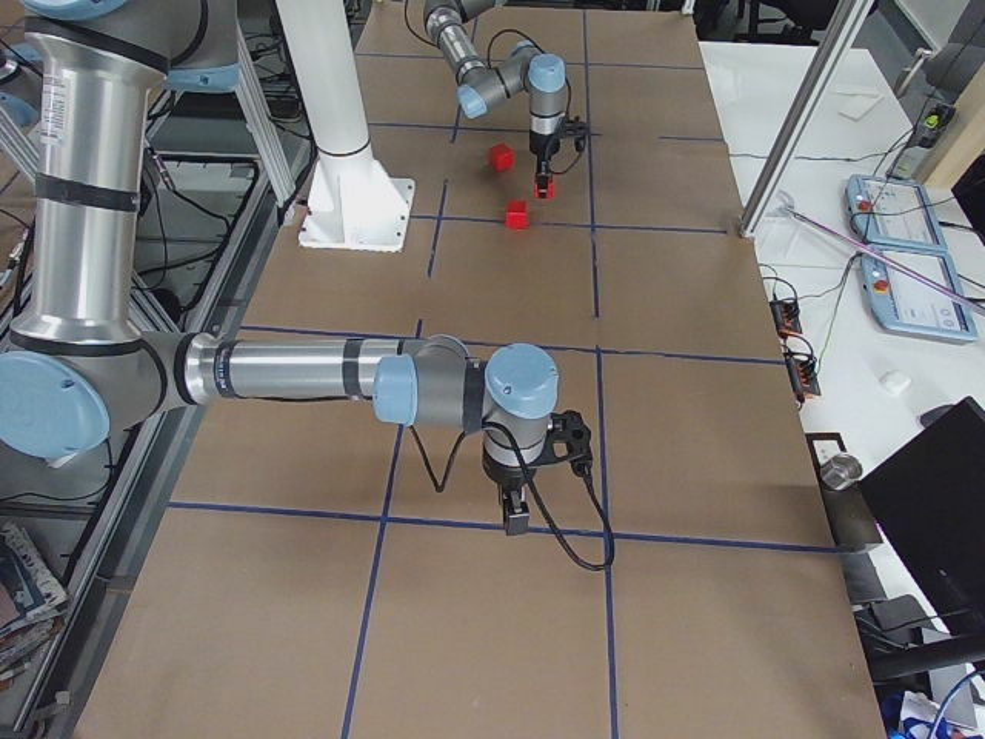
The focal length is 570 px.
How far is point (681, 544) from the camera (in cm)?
99.6
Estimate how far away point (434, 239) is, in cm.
143.9
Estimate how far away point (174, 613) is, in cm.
93.4
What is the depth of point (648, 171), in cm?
159.7
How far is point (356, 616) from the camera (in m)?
0.93
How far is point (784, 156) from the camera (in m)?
1.24
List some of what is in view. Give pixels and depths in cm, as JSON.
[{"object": "black monitor", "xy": [925, 499], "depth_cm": 86.1}, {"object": "black power strip orange", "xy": [785, 313], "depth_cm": 138.7}, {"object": "aluminium profile post", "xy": [844, 23], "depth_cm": 102.0}, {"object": "metal cup", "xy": [838, 473], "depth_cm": 108.5}]
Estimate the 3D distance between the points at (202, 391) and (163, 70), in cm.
36.9
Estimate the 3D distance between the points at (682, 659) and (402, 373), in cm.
67.4
